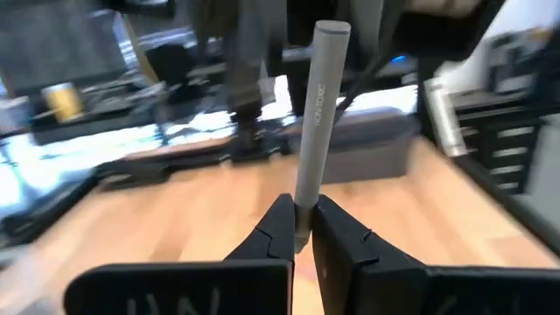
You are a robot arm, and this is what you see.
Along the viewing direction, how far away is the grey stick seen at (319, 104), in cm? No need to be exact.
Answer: Around 7 centimetres.
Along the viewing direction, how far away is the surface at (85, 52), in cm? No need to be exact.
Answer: Around 245 centimetres.
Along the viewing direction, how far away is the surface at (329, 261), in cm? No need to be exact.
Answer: Around 8 centimetres.
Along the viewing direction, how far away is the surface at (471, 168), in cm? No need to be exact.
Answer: Around 44 centimetres.
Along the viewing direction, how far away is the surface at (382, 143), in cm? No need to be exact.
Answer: Around 45 centimetres.
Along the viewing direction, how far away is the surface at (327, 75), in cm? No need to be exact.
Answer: Around 7 centimetres.
